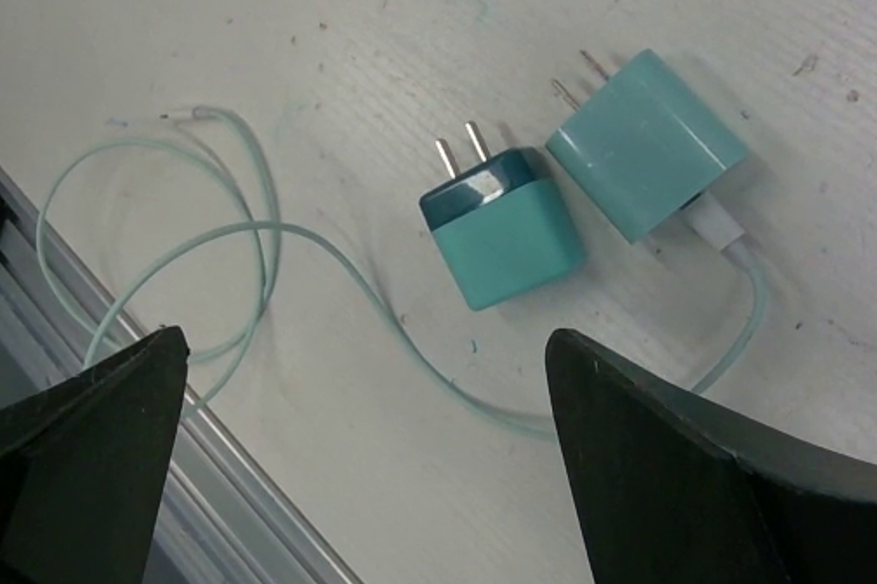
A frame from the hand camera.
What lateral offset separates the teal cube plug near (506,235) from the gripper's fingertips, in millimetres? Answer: right 45 mm
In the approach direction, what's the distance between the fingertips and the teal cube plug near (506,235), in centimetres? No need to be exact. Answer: about 7 cm
